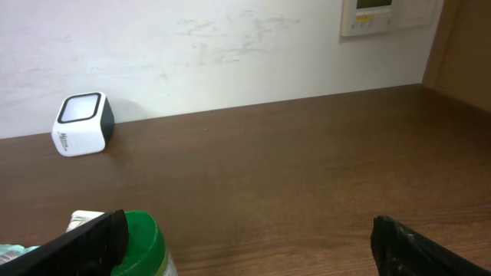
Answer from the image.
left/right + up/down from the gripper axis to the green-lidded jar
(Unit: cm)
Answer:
left: 7.3; down: 9.4
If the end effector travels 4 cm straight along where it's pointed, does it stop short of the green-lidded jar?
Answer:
yes
